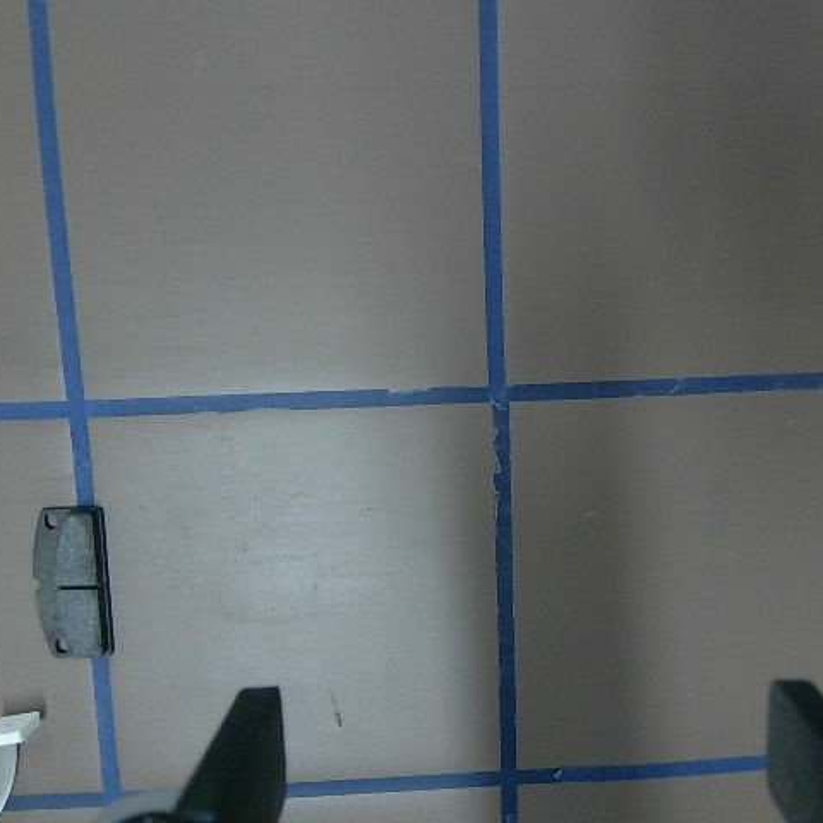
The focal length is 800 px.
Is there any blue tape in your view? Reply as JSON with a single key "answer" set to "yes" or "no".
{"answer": "yes"}

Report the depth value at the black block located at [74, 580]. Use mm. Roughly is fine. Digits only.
456

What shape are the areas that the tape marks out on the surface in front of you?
They are roughly rectangular.

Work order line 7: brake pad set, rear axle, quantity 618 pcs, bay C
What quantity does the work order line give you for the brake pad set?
618 pcs

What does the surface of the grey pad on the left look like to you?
Speckled and grainy, with a dark groove

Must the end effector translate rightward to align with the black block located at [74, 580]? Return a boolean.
False

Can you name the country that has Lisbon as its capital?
Lisbon is the capital of Portugal.

